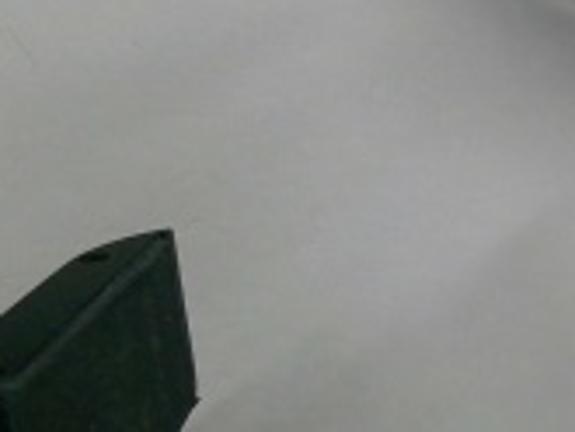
Let me know the depth of the point at column 318, row 168.
155 mm

The point at column 141, row 280 from the point at column 92, row 81, distance?
81 mm

Which one is deeper in the image, the point at column 134, row 64 or the point at column 141, row 280?
The point at column 134, row 64

The point at column 92, row 81 is how far from the camera?
162 mm

